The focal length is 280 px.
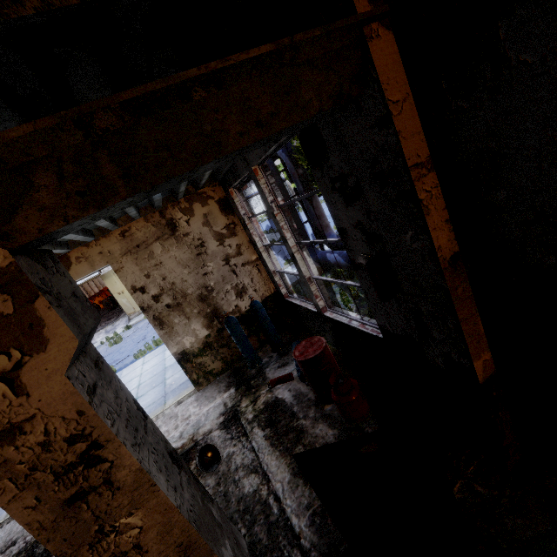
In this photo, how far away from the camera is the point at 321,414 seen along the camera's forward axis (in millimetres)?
4781

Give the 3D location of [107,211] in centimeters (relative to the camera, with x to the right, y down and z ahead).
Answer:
(-99, -38, 161)

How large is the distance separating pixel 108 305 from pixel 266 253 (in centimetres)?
3223

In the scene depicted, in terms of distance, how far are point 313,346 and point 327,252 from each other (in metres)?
4.80

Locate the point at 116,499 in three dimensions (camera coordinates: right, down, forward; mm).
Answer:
(-889, 1208, 1525)

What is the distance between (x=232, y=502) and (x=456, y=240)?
14.9ft

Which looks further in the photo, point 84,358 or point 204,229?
point 204,229

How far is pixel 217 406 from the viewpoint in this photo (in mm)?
6391

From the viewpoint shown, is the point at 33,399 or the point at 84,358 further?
the point at 84,358

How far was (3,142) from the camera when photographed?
46.5 inches

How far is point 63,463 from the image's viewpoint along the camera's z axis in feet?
4.64

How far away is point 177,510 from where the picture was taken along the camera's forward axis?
166cm

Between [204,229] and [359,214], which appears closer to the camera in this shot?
[359,214]

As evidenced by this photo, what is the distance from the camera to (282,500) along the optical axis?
12.4ft

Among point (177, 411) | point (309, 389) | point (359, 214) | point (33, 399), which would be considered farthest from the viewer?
point (177, 411)

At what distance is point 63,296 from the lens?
1.53m

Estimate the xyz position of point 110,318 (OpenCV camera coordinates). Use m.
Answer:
(-16.54, 3.89, 27.36)

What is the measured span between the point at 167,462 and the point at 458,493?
306 centimetres

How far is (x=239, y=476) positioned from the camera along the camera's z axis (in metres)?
4.43

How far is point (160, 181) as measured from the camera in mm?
1586

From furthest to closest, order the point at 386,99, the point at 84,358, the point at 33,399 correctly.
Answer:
the point at 386,99
the point at 84,358
the point at 33,399

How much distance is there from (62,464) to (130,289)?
5.71m

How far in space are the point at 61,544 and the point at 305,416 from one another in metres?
3.96
